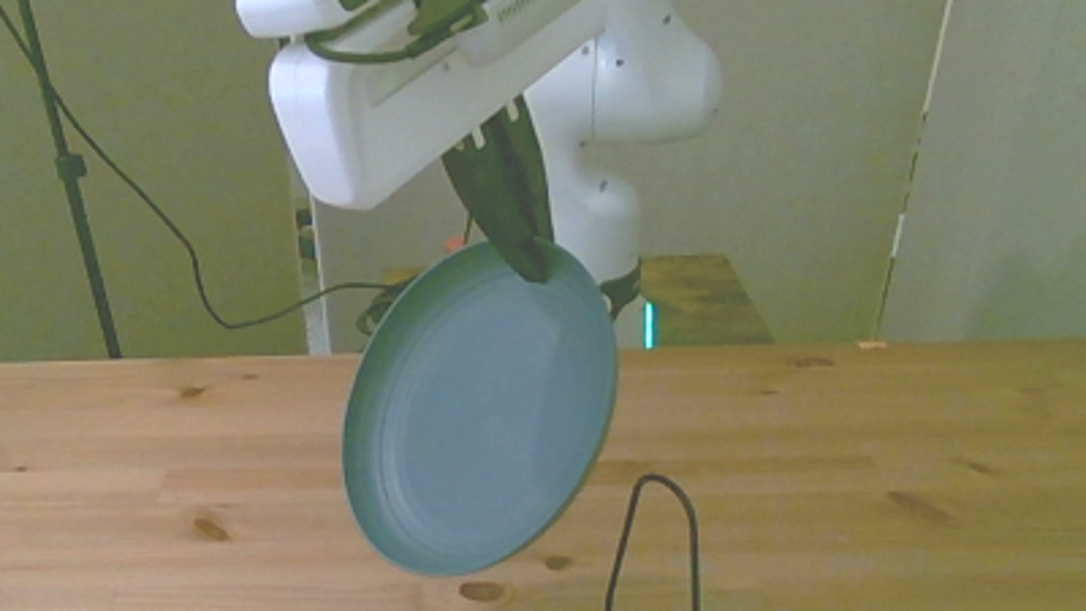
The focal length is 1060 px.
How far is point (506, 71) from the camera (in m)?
0.527
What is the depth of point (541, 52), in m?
0.541
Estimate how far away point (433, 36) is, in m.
0.497
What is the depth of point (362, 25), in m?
0.456
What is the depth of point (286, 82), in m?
0.468
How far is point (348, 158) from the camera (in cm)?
47.3
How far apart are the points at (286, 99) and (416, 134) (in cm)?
6.4
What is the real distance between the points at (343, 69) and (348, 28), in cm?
1.7
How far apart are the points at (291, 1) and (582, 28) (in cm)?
18.2
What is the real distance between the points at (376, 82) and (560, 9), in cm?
12.5
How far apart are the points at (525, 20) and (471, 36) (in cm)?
3.8
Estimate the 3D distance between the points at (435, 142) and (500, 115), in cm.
5.2
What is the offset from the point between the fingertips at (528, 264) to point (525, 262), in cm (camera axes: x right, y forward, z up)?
-0.3, -1.6, -0.1
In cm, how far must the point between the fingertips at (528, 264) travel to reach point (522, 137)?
7.2
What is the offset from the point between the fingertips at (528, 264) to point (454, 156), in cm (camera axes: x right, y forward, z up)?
-4.2, -5.9, 4.5
